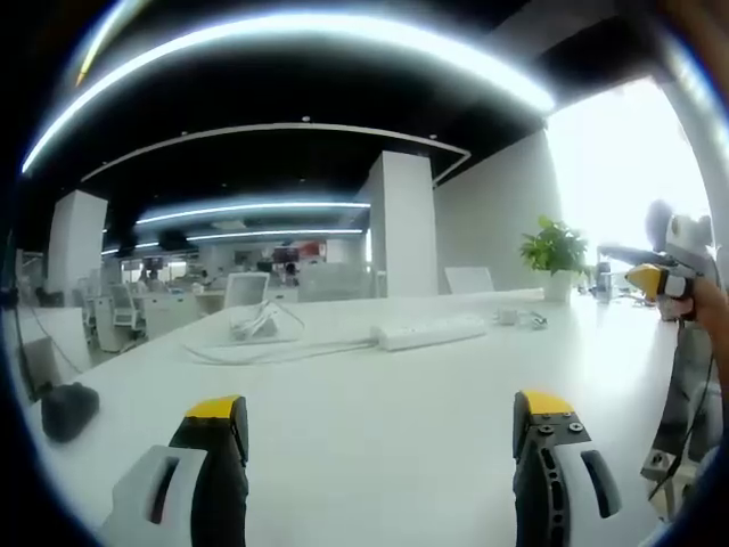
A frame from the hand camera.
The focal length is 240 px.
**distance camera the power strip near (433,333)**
36.3 centimetres.

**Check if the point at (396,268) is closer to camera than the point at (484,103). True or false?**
False.

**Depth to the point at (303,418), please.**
17.7 centimetres.

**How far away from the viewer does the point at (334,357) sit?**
32.8 centimetres.

